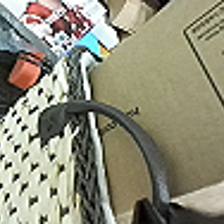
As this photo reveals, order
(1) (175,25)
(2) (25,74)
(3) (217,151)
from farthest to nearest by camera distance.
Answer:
(2) (25,74) → (1) (175,25) → (3) (217,151)

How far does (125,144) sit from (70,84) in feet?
0.28

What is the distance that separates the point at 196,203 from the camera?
135mm

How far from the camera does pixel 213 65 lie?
143 millimetres

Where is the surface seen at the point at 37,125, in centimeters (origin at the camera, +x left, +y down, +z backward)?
(7.7, 1.4, -21.8)

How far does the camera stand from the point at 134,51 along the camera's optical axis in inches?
7.79

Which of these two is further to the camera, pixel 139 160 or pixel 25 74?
pixel 25 74

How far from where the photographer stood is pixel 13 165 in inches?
8.68

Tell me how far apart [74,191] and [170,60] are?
4.84 inches

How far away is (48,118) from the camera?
0.652 feet

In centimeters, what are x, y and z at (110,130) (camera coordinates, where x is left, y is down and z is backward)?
(0.1, 1.5, -17.9)

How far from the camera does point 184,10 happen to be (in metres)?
0.17

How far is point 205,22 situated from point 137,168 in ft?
0.38

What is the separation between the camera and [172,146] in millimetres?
146

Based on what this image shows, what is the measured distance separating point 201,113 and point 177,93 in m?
0.02

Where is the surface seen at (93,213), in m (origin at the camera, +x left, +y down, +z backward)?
(0.013, 0.071, -0.148)

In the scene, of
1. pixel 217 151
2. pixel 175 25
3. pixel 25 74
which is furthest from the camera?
pixel 25 74

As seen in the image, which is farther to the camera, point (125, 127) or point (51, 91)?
point (51, 91)

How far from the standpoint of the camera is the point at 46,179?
17.8cm

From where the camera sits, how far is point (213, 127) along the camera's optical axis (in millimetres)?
132

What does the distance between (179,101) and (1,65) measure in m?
0.35

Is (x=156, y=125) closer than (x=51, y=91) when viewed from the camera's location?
Yes

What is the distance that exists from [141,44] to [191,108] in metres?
0.08
